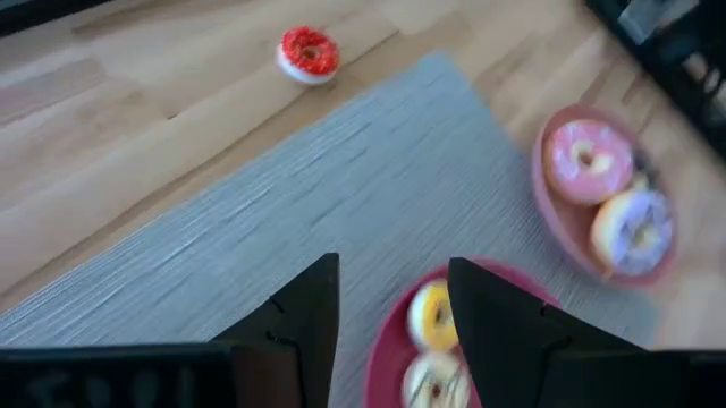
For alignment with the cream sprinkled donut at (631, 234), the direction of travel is right.
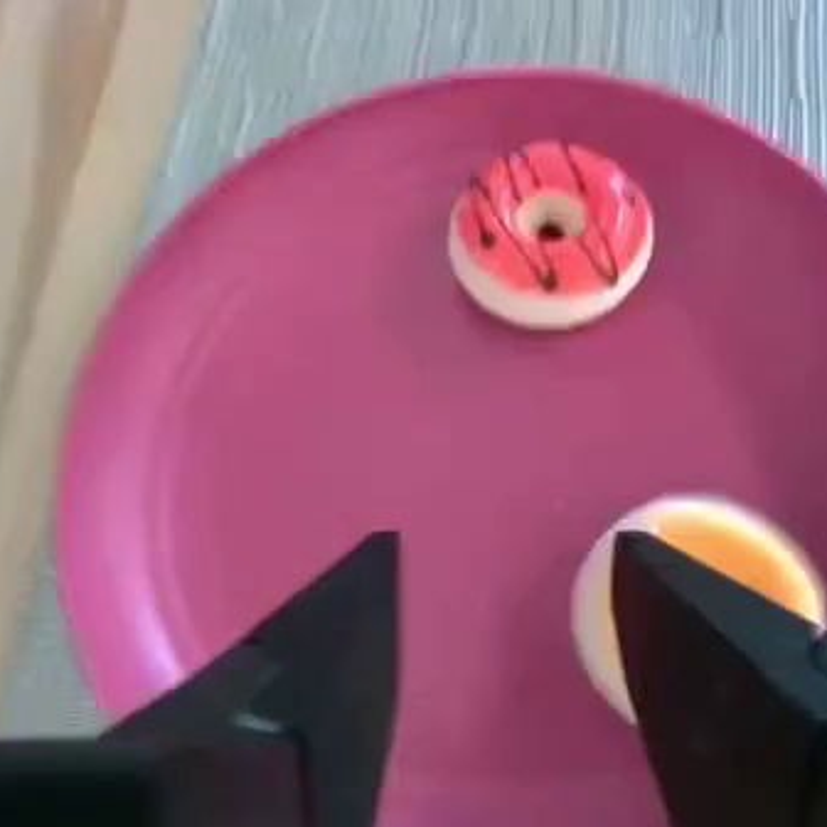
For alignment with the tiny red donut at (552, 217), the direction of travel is right.
